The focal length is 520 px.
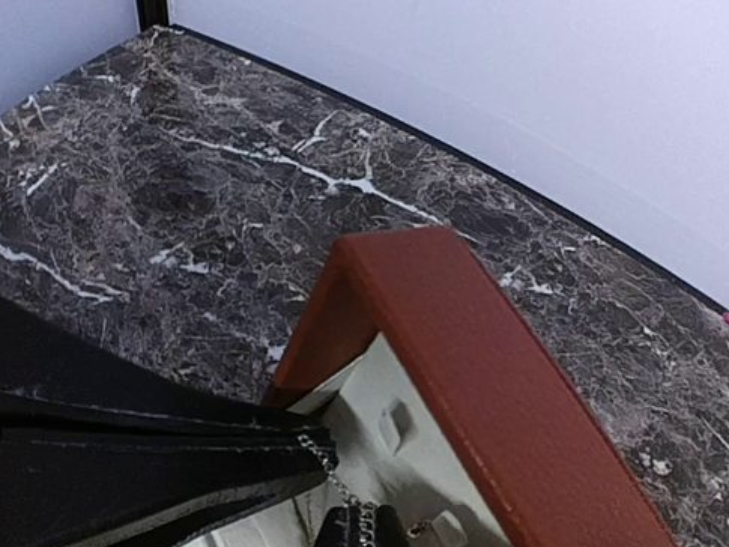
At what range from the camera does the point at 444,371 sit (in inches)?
2.93

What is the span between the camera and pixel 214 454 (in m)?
0.086

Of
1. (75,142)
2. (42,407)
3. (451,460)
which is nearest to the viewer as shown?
(42,407)

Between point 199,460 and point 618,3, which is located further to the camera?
point 618,3

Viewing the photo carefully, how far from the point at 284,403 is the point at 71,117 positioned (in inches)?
17.20

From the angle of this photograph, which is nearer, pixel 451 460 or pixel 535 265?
pixel 451 460

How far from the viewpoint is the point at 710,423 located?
0.317 meters

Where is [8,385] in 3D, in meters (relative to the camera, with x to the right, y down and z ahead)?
(-0.056, 0.018, 0.066)

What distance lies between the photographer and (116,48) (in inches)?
19.76

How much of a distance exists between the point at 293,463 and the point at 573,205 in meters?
0.417

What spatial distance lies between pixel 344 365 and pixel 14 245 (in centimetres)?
34.2

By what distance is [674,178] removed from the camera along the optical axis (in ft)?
1.216

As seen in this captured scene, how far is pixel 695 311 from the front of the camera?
0.379m

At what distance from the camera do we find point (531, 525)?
0.061 metres

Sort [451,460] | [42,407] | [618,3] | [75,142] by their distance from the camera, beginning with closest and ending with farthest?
[42,407]
[451,460]
[618,3]
[75,142]

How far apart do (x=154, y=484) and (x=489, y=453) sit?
5.3cm

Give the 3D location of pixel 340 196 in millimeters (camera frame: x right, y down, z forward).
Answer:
(-19, -60, 400)

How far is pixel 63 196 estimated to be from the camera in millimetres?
365

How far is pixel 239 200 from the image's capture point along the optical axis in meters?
0.385

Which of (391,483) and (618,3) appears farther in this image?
(618,3)

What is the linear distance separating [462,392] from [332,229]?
31.3cm

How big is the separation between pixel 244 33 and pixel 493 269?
1.274 ft

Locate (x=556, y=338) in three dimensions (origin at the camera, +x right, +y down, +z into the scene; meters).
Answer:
(0.136, 0.047, 0.346)
